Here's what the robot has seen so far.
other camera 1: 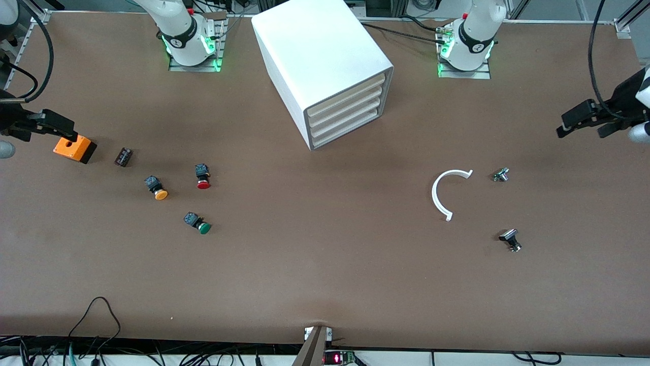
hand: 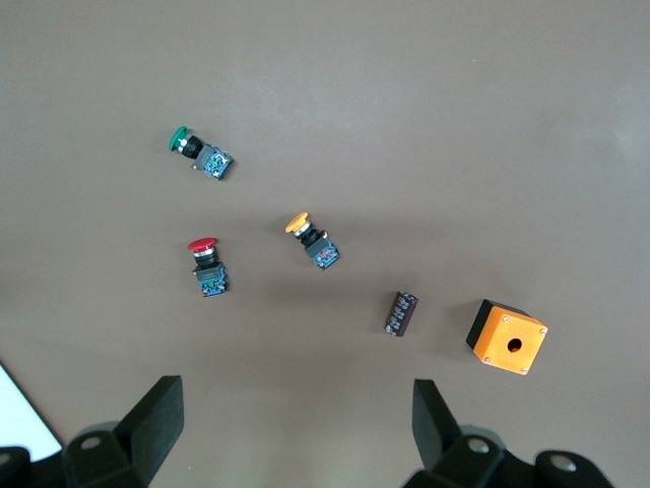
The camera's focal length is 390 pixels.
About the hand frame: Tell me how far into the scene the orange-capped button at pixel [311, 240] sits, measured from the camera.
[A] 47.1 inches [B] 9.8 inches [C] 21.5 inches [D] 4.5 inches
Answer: [C]
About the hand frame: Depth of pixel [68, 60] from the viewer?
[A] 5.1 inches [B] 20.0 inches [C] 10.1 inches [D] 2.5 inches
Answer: [B]
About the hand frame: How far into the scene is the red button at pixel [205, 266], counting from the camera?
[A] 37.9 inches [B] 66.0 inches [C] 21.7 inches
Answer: [C]
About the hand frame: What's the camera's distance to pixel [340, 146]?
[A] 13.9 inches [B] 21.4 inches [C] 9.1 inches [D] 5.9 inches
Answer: [B]
